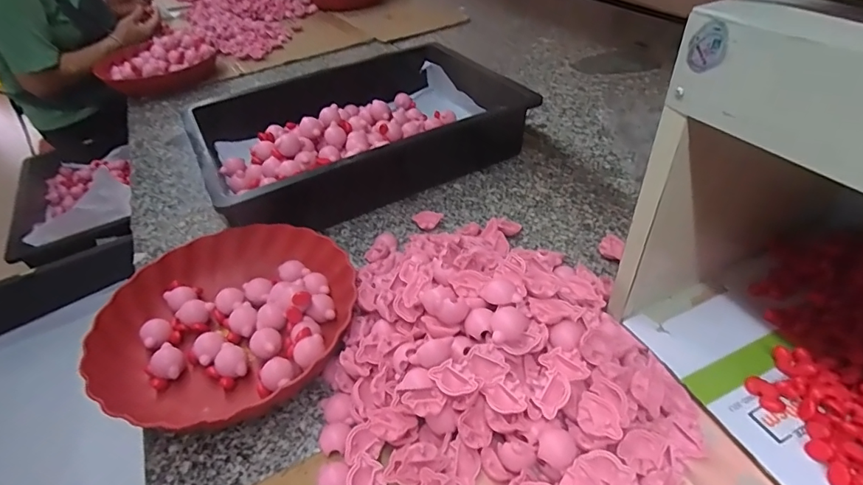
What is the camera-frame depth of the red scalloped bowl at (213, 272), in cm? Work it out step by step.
Opposite edges: (80, 373), (356, 280)
Real span across the line of sight ≈ 29.5 cm
Span in the image = √((356 - 80)² + (373 - 280)²) = 291 px
Focal length ≈ 470 px
Depth = focal length · real span / span in the image = 470 · 29.5 / 291 = 47.6 cm
